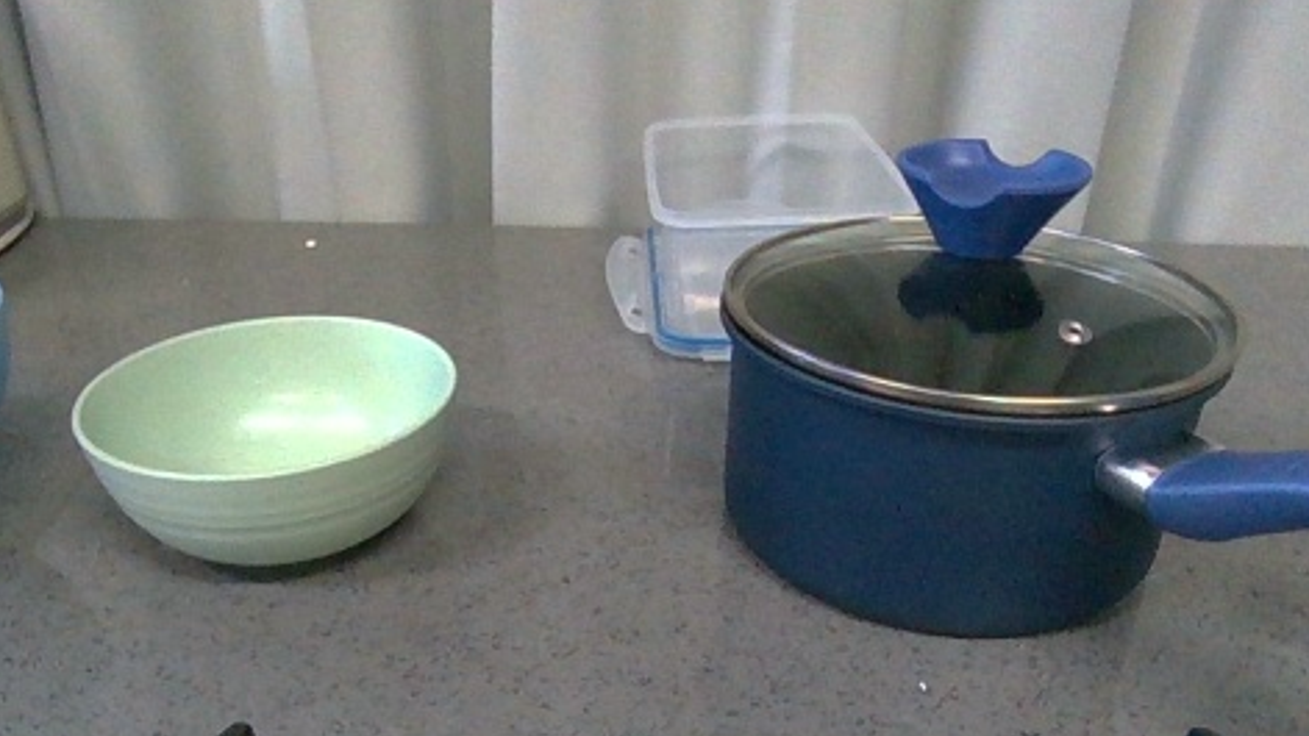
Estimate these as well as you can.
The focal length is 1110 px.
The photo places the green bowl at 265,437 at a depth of 45.3 centimetres.
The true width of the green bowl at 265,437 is 12.1 centimetres.
